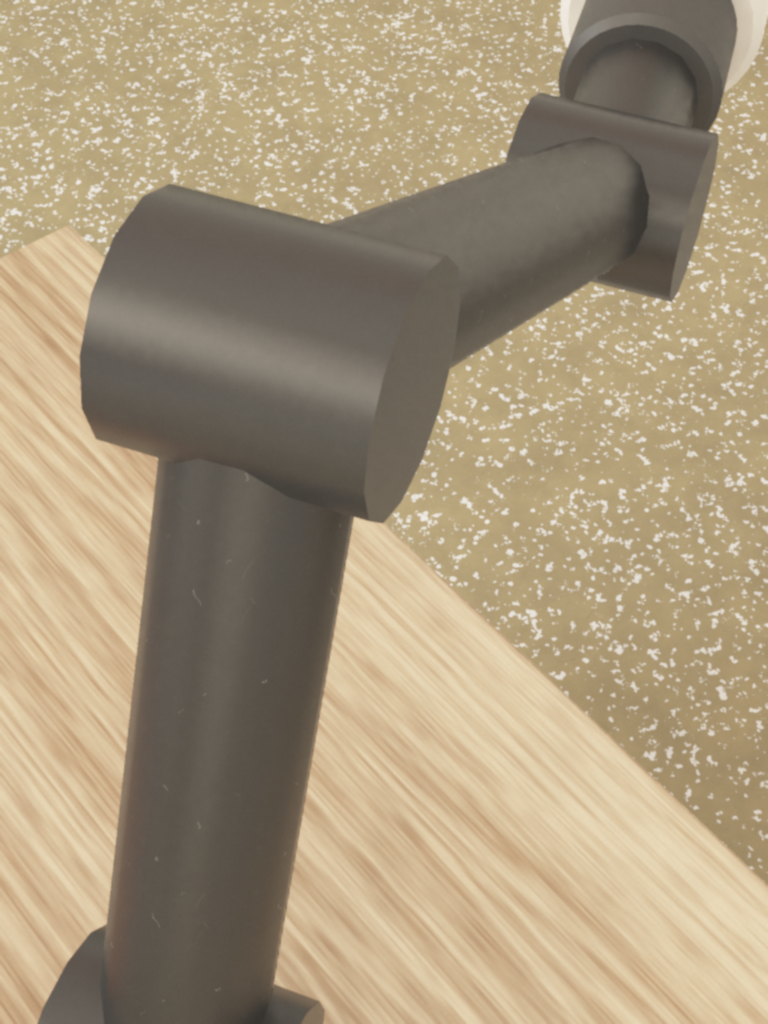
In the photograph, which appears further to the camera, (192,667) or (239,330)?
(192,667)

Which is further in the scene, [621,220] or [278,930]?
[621,220]

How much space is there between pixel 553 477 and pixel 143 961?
1.206 m

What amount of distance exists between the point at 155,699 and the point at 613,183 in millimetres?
229

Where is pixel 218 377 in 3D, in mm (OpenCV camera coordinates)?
(-32, -26, 320)

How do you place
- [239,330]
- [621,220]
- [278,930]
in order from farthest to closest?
[621,220] → [278,930] → [239,330]

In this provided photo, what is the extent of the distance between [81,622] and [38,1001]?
153mm

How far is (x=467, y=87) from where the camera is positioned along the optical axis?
1.965 m

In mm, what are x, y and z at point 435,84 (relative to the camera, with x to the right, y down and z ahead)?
(62, -512, 1968)

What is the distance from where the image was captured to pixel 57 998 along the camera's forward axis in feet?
1.370

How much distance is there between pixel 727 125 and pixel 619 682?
0.805 metres

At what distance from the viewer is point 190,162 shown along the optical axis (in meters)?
1.871

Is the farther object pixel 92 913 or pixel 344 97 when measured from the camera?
pixel 344 97

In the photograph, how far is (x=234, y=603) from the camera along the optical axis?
0.347 m

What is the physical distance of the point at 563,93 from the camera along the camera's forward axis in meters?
0.616

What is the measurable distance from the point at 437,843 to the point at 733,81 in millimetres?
321

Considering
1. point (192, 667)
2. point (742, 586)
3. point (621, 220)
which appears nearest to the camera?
point (192, 667)

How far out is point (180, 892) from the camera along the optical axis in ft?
1.252

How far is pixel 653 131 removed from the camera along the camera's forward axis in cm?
53.7

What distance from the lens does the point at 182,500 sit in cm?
34.3

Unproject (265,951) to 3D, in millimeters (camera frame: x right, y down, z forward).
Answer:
(-29, 107, 402)

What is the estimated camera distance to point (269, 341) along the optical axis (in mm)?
316

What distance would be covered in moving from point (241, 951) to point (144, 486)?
318 mm
